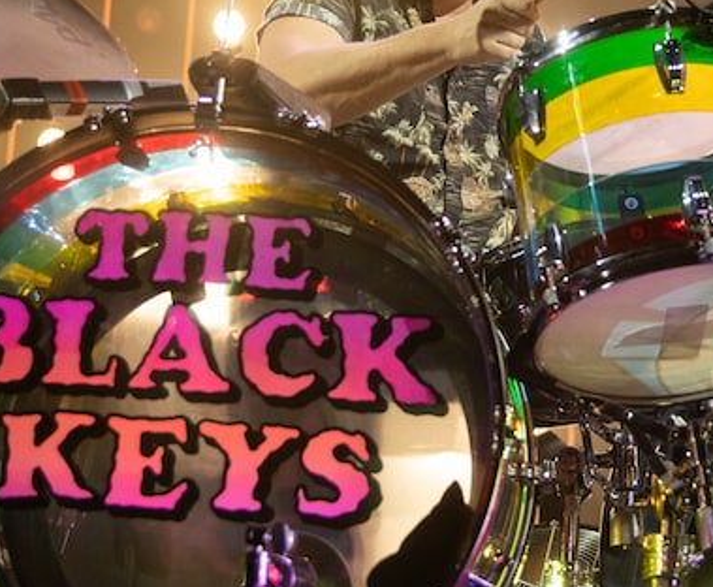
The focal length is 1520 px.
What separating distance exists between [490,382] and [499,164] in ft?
2.32

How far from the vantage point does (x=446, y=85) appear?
3.00m

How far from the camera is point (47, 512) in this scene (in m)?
2.46

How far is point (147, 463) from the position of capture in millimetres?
2335

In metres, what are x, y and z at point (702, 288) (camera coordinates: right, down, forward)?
(0.52, -0.01, 2.29)

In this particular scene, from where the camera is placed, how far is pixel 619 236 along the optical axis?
2.24 metres

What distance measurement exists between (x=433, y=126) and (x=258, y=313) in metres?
0.72

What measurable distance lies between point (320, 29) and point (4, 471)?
1038mm

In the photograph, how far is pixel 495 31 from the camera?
239cm

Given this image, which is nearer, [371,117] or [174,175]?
[174,175]

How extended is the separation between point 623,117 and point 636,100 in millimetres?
32

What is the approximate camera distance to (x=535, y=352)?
245 centimetres

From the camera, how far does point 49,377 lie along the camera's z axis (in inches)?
93.0

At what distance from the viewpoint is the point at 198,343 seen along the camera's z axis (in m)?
2.36

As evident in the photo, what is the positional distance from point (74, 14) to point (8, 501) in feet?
2.85

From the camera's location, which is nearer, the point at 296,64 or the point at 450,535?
the point at 450,535

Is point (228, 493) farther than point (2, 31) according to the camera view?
No

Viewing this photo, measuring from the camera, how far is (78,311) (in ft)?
7.83

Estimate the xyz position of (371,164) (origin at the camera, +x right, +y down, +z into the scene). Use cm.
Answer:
(2, -20, 232)

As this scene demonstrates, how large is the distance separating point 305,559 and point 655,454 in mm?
639

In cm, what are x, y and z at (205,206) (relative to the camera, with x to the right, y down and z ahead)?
(-24, -14, 242)
